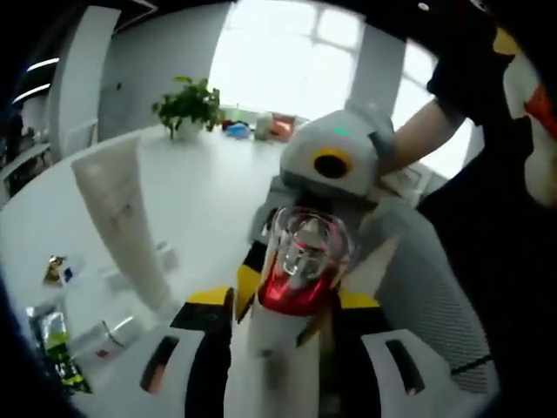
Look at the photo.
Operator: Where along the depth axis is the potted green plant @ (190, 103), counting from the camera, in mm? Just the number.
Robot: 667
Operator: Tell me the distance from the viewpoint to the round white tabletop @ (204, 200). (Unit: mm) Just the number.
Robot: 387
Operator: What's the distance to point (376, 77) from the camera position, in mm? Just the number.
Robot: 1691
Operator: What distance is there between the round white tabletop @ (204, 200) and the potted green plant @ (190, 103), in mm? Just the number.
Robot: 594
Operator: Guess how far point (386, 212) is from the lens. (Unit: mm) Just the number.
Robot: 230
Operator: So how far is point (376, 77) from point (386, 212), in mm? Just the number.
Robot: 2453
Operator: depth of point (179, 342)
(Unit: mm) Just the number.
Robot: 50
